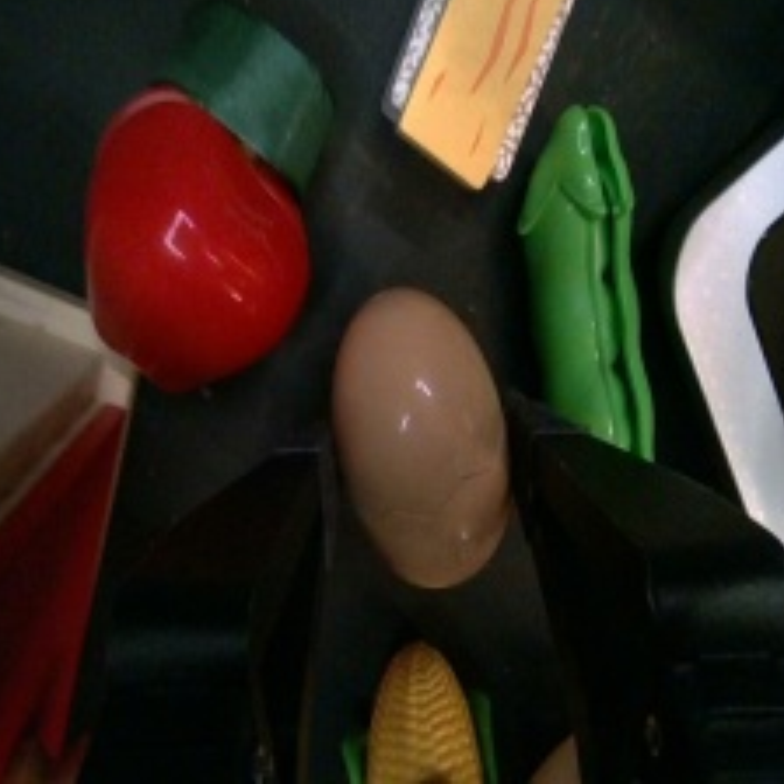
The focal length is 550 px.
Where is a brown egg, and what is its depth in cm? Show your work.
Position in the image: (418, 421)
Edges: (341, 452), (503, 422)
Span in the image = sqrt((503 - 341)^2 + (452 - 422)^2) = 165 px
Actual span: about 3.9 cm
Depth = focal length * actual span / span in the image = 550 * 3.9 / 165 = 13.0 cm
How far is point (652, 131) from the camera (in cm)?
18.8
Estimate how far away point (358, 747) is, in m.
0.187
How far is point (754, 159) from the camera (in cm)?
16.6
